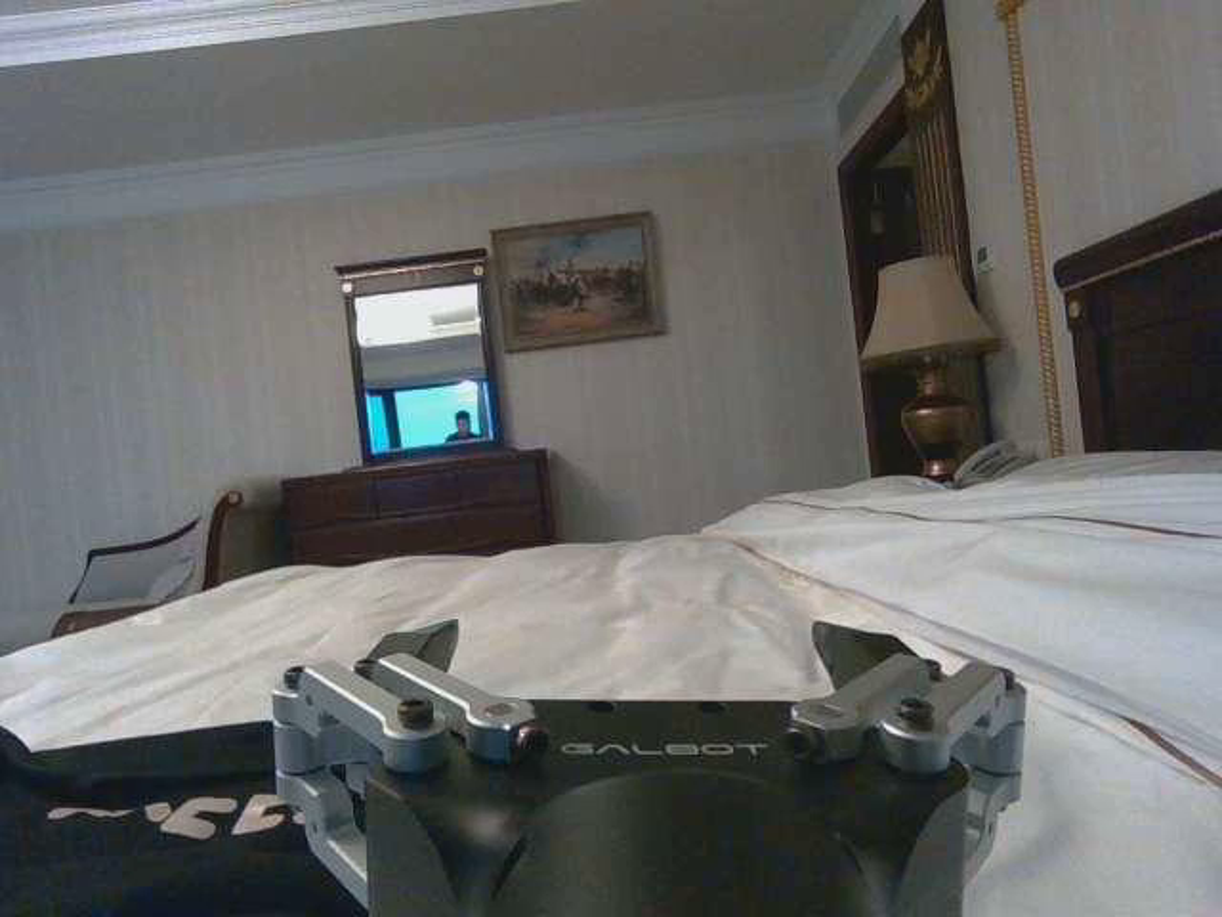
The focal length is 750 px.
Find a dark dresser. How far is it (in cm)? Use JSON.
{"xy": [485, 501], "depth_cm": 320.0}
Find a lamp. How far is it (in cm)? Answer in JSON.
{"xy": [927, 319], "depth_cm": 227.4}
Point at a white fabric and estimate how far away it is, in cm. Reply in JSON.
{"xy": [694, 616], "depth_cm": 82.5}
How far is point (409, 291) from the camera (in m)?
3.647
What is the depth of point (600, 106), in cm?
356.5
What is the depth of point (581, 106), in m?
3.544
